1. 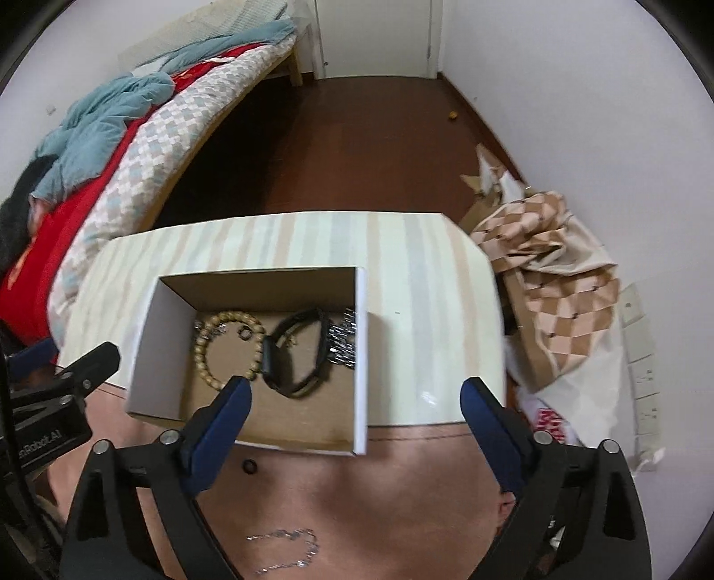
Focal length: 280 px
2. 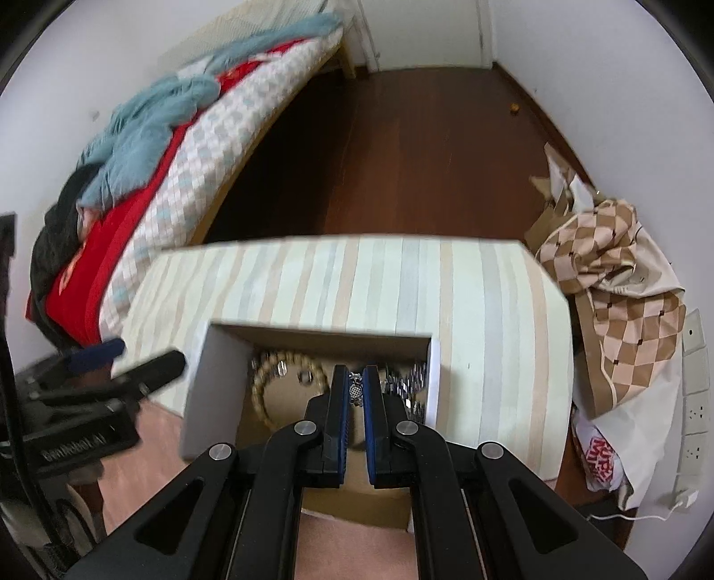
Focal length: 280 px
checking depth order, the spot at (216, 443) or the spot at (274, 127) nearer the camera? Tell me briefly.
Should be the spot at (216, 443).
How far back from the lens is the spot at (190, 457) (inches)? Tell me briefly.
7 inches or so.
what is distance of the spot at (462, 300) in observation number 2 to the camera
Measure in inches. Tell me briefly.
It's roughly 9 inches from the lens.
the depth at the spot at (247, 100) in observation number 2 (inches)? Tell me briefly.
23 inches.
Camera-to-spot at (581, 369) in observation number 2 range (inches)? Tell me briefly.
17 inches from the camera.
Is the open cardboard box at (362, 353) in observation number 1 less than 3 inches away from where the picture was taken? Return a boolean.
False
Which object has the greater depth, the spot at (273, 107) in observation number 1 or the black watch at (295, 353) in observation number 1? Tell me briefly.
It's the spot at (273, 107) in observation number 1.
